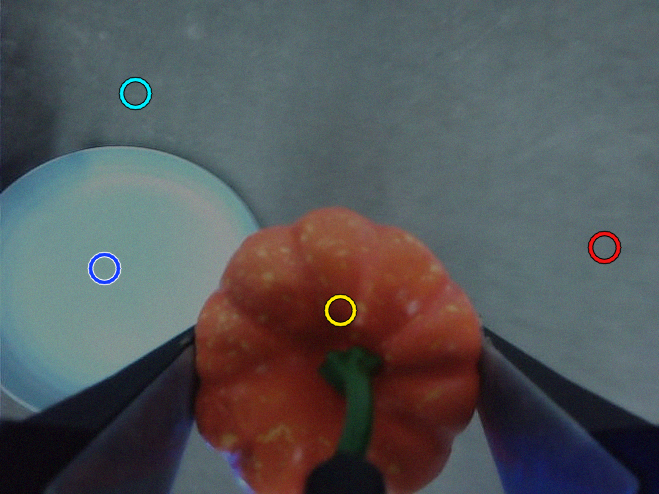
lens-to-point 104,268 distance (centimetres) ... 34.8
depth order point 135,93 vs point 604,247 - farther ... point 604,247
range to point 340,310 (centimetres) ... 10.9
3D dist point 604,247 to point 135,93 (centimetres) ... 50.6
